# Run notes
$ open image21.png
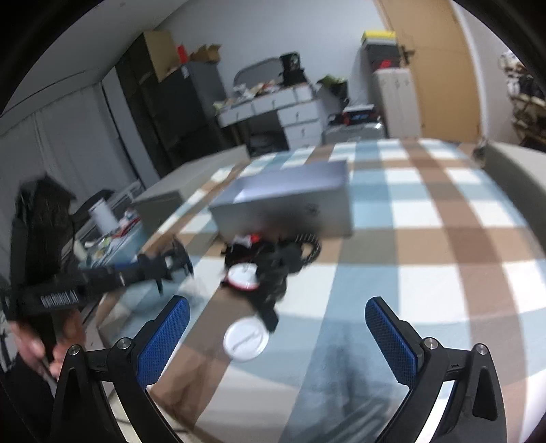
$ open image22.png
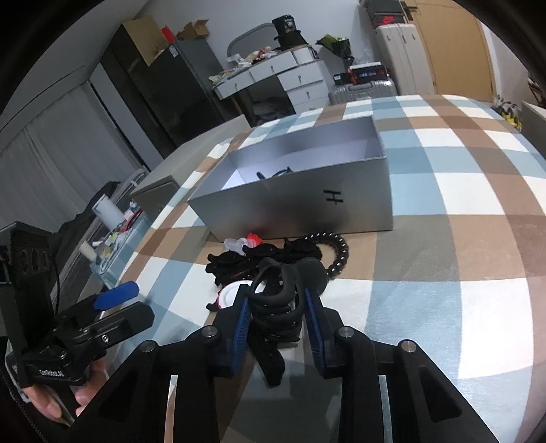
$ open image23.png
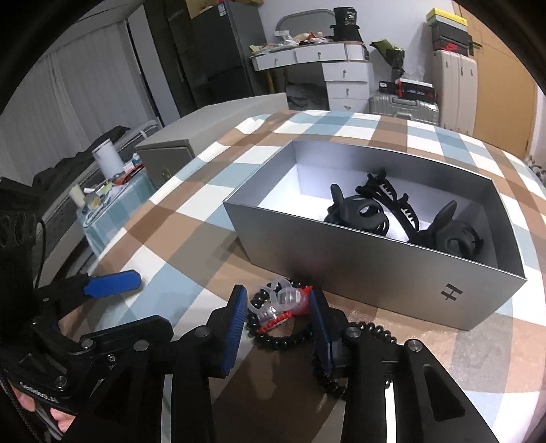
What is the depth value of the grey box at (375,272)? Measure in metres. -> 0.10 meters.
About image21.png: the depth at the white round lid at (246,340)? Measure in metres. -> 0.16 meters.
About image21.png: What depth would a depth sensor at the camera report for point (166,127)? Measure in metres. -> 2.01 meters.
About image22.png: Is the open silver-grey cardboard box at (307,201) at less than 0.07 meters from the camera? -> No.
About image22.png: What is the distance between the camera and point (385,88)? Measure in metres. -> 0.94 meters.
